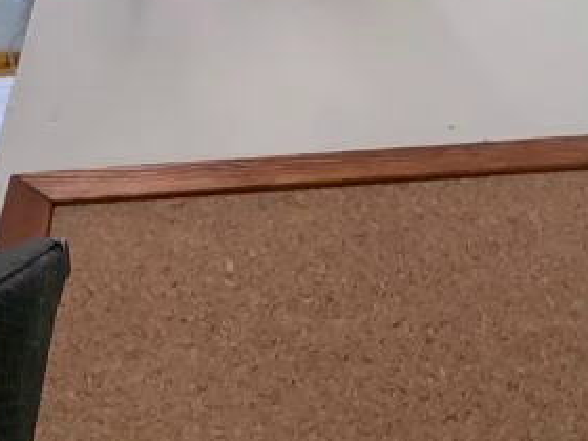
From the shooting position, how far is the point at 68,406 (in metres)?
0.229

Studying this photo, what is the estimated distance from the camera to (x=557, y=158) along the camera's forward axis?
0.308 metres

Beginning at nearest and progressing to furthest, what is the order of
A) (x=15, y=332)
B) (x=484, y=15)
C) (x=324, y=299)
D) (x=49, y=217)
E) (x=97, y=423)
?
(x=15, y=332)
(x=97, y=423)
(x=324, y=299)
(x=49, y=217)
(x=484, y=15)

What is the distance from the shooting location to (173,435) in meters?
0.222

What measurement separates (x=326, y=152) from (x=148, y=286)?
3.92 inches

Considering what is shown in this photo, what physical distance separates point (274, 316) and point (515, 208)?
9.7cm

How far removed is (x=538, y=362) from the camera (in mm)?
241

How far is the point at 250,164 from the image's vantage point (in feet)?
1.006

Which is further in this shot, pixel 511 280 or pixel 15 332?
pixel 511 280

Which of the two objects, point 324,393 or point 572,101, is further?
point 572,101

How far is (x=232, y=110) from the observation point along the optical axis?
0.351 meters

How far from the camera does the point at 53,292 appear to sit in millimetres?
95

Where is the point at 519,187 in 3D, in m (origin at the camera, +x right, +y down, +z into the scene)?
(0.080, -0.012, 0.298)

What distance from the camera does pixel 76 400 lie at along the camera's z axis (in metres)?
0.231

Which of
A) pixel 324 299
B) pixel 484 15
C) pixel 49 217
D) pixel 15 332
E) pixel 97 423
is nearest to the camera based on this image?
pixel 15 332

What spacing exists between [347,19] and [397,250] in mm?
177

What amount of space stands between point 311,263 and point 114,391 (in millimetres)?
76

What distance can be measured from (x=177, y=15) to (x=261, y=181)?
15.7 cm

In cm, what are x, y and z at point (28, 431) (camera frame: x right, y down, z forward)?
(-2.8, 2.2, 8.5)

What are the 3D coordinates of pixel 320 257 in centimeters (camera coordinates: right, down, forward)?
(0.8, 1.2, 27.3)

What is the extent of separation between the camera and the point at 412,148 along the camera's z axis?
0.314 m

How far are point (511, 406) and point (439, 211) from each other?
0.266 ft

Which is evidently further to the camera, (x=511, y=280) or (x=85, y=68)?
(x=85, y=68)
